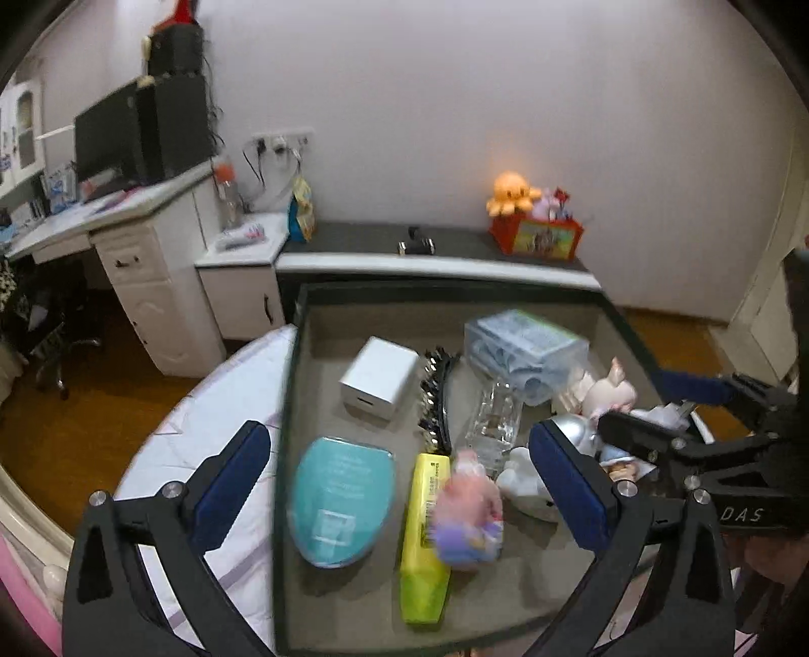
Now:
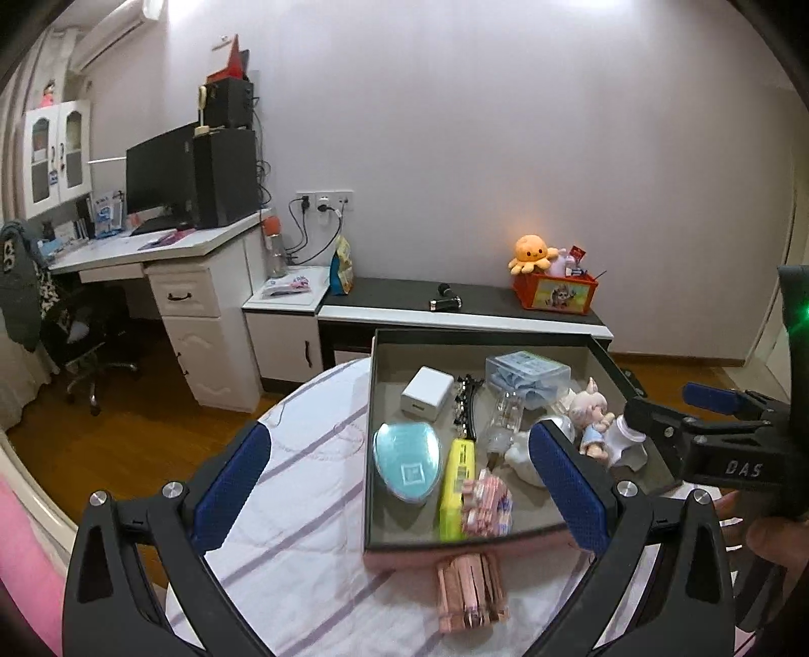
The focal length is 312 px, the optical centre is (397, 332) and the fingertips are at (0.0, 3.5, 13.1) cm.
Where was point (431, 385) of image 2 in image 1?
[385, 367]
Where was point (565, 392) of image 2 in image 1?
[578, 376]
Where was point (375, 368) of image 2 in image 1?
[303, 344]
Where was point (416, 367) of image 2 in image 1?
[366, 337]
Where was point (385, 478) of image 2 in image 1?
[296, 536]
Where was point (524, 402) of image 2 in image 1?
[522, 395]
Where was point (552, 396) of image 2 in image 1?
[562, 383]
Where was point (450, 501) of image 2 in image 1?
[415, 559]
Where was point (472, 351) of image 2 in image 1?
[446, 310]
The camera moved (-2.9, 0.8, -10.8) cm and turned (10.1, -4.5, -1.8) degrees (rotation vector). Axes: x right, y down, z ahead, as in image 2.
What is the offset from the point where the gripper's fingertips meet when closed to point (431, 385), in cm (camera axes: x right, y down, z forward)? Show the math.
Match in image 1: (385, 367)
Lens distortion: small
Corrected for the turn = (385, 367) rotated by (-10.1, 4.5, 1.8) degrees = (408, 424)
Shift in y = 424 - 385 = 39 px
Pixels from centre = 424 - 332 = 92 px
Depth = (focal length * move down - pixels from centre * move ahead) / shift = (312 * 0.8 - 92 * (-10.8)) / 39 = (249.6 - (-993.6)) / 39 = 1243.2 / 39 = 31.9 cm
Right of the camera ≈ 3.6 cm
Down from the camera ≈ 5.5 cm
From the fingertips = (right, down, depth) - fingertips = (3.6, 5.5, 31.9) - (0.0, 3.5, 13.1) = (3.6, 2.0, 18.8) cm
Between the fingers? no
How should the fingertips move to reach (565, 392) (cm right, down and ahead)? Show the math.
Match in image 1: (578, 376)
Lens distortion: large, but it mostly cancels out here
Corrected for the turn = (578, 376) rotated by (-10.1, 4.5, 1.8) degrees = (619, 445)
Shift in x = 619 - 565 = 54 px
Pixels from centre = 619 - 397 = 222 px
Depth = (focal length * move right - pixels from centre * move ahead) / shift = (312 * (-2.9) - 222 * (-10.8)) / 54 = (-904.8 - (-2397.6)) / 54 = 1492.8 / 54 = 27.6 cm
Right of the camera ≈ 16.9 cm
Down from the camera ≈ 6.0 cm
From the fingertips = (right, down, depth) - fingertips = (16.9, 6.0, 27.6) - (0.0, 3.5, 13.1) = (16.9, 2.5, 14.5) cm
Between the fingers? no
